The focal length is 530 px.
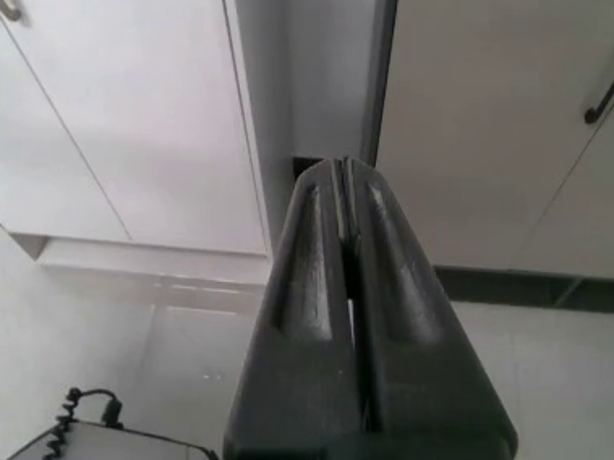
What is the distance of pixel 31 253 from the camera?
113.5 cm

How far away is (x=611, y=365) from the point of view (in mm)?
1088

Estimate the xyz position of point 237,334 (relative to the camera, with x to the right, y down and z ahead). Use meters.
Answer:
(-0.140, 0.204, 1.056)

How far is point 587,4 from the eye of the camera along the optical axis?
577mm

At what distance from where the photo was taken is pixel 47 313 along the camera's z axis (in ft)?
3.580

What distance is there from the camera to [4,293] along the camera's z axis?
43.39 inches

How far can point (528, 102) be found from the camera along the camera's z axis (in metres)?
0.720

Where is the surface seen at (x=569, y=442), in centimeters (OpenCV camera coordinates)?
(49.5, 40.3, 102.3)

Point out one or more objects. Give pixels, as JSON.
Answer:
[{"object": "white cabinet", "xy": [80, 62]}, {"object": "coiled black cable", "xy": [63, 421]}]

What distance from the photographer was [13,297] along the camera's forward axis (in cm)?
110.1

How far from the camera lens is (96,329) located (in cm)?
108.2

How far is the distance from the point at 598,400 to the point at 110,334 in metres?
0.987

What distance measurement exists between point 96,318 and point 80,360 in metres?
0.086
